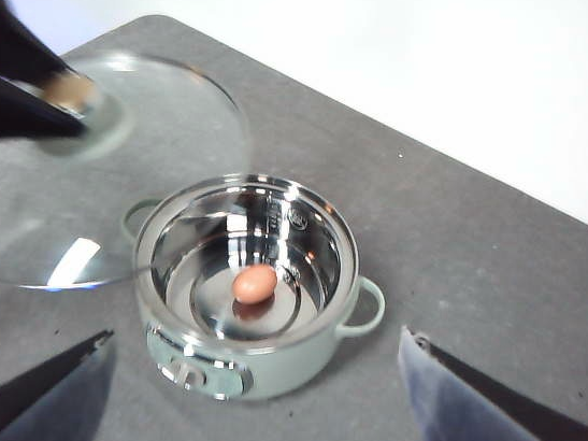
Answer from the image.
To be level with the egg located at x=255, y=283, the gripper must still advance 0.38 meters.
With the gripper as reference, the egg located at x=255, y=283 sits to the left.
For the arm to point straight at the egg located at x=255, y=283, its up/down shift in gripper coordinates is 0.16 meters down.
